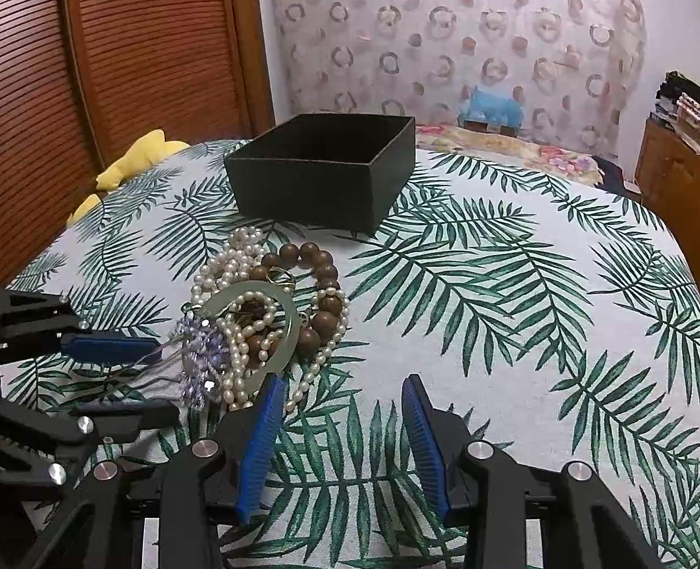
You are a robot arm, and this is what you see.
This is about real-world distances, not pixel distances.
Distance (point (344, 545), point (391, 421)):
6 centimeters
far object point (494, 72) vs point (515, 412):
point (494, 72)
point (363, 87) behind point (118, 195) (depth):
157 centimeters
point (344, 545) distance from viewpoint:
11 centimeters
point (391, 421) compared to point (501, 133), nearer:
point (391, 421)
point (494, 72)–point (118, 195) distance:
203 centimeters
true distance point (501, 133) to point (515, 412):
190 centimeters
